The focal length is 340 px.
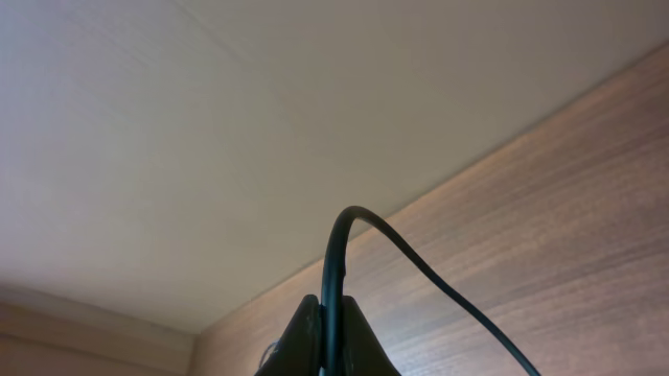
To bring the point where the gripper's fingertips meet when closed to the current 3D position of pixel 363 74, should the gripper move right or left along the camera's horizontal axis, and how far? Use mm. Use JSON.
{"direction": "right", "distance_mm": 43}

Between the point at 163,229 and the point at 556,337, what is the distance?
658mm

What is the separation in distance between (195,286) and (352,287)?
1.394 feet

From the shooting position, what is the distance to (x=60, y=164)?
542 mm

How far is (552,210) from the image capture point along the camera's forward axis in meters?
0.436

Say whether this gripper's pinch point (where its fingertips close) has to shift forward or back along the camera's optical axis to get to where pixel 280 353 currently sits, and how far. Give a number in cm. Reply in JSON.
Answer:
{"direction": "back", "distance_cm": 3.3}

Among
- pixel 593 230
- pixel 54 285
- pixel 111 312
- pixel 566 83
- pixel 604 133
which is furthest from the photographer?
pixel 111 312

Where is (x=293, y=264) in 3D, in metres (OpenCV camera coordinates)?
(-0.087, 0.178, 0.777)

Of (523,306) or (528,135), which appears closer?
(523,306)

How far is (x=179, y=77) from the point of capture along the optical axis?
17.66 inches

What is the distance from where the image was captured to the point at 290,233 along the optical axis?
2.287 feet

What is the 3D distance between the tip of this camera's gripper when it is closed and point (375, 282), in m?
0.531

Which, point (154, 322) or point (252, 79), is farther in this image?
point (154, 322)

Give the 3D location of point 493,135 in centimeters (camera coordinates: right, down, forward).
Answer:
(25.7, -8.2, 53.3)

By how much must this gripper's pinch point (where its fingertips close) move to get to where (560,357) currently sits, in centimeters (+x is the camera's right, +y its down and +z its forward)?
(24.4, 14.6, 26.1)

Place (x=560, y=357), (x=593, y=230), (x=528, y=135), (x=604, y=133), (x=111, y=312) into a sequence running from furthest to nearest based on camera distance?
1. (x=111, y=312)
2. (x=528, y=135)
3. (x=604, y=133)
4. (x=593, y=230)
5. (x=560, y=357)

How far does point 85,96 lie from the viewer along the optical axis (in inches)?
18.17

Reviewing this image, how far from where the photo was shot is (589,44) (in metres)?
0.433

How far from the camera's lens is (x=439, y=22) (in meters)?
0.409

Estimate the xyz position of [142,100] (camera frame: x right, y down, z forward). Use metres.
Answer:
(-0.263, -0.121, 0.470)

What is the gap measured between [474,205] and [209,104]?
1.391ft

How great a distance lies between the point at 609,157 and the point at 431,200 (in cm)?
25.6

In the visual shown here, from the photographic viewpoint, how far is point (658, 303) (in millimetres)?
323

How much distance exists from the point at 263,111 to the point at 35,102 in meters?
0.315

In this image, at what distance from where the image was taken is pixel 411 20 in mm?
406

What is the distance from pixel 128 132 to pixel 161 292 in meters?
0.502

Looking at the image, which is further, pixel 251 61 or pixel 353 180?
pixel 353 180
